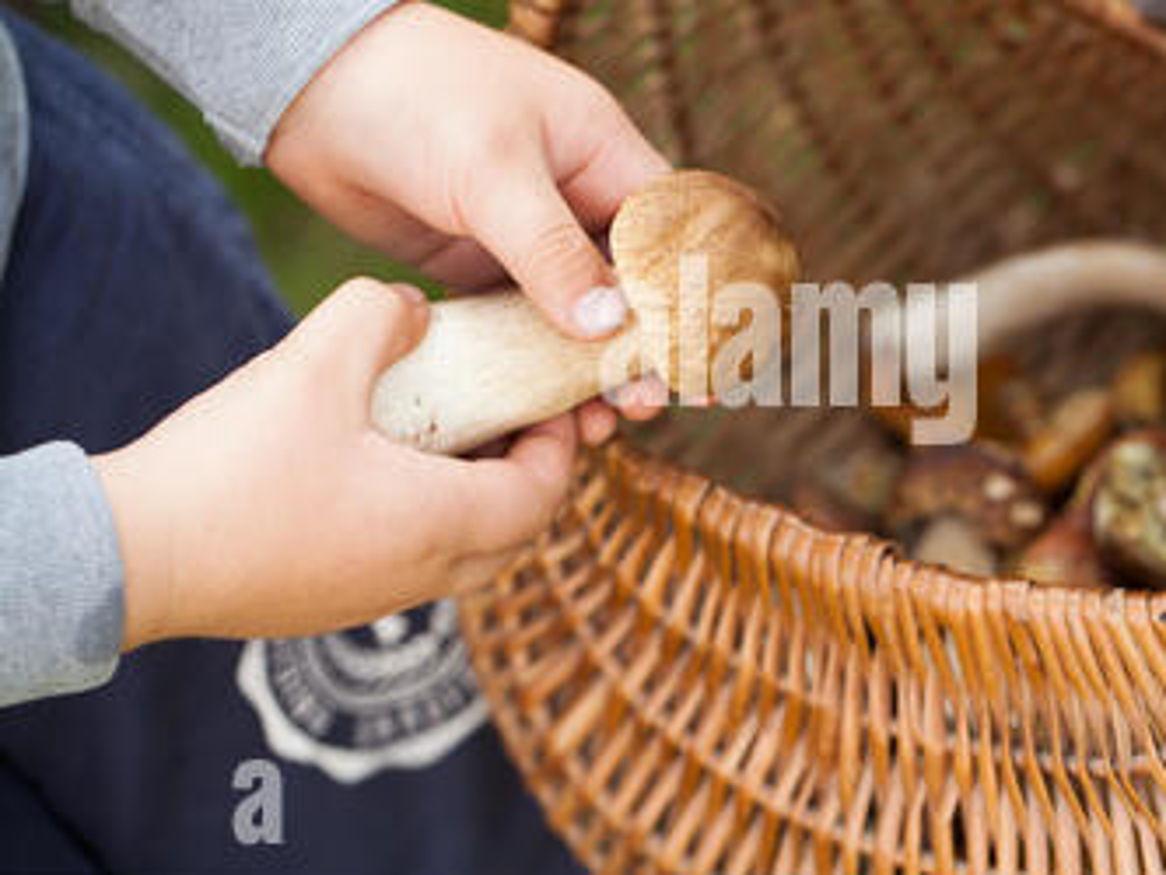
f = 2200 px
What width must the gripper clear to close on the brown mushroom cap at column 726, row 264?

5.0cm.

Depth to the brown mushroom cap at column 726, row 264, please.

49.6cm.

